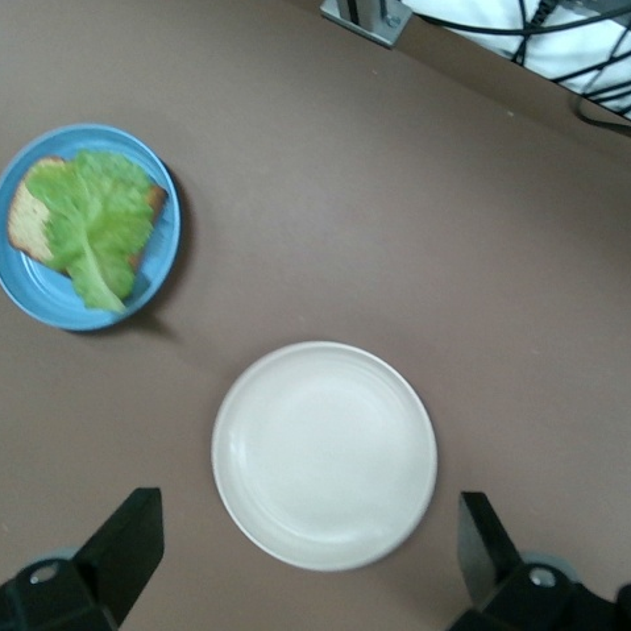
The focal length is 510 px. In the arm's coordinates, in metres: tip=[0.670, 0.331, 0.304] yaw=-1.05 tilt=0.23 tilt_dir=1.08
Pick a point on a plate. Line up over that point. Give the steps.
Plate: at (323, 453)
Spot straight below the gripper: (376, 409)
Error right in the image: about -0.049 m
Error up in the image: about -0.040 m
Image right, in the arm's axes = (cos(yaw), sin(yaw)) = (cos(-1.05), sin(-1.05)) = (0.498, -0.867)
Image up, in the arm's axes = (-sin(yaw), cos(yaw)) = (0.867, 0.498)
Move = error right * image right + error up * image up = -0.049 * (0.498, -0.867) + (-0.040) * (0.867, 0.498) = (-0.059, 0.023) m
Goal = tip + move = (0.670, 0.331) + (-0.059, 0.023) = (0.611, 0.354) m
Length of the move = sqrt((-0.059)^2 + 0.023^2) = 0.063 m
Lined up before moving (within 0.02 m)? 0.063 >= 0.02, so no
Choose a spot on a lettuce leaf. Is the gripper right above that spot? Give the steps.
Lettuce leaf: at (91, 192)
Spot straight below the gripper: (376, 409)
Error right in the image: about -0.254 m
Error up in the image: about 0.201 m
Image right, in the arm's axes = (cos(yaw), sin(yaw)) = (cos(-1.05), sin(-1.05)) = (0.498, -0.867)
Image up, in the arm's axes = (-sin(yaw), cos(yaw)) = (0.867, 0.498)
Move = error right * image right + error up * image up = -0.254 * (0.498, -0.867) + 0.201 * (0.867, 0.498) = (0.048, 0.320) m
Goal = tip + move = (0.670, 0.331) + (0.048, 0.320) = (0.718, 0.651) m
Length of the move = sqrt(0.048^2 + 0.320^2) = 0.324 m
Lined up (within 0.02 m)? 0.324 >= 0.02, so no
